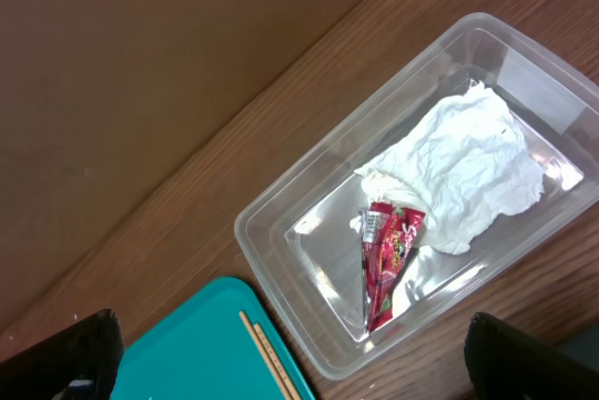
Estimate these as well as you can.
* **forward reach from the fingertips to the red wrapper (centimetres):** 23.1
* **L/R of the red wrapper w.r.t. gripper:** right
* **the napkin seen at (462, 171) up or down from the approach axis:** down
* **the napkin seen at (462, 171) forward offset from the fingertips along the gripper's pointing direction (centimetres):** 27.8
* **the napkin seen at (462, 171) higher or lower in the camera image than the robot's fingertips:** higher
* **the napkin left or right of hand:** right
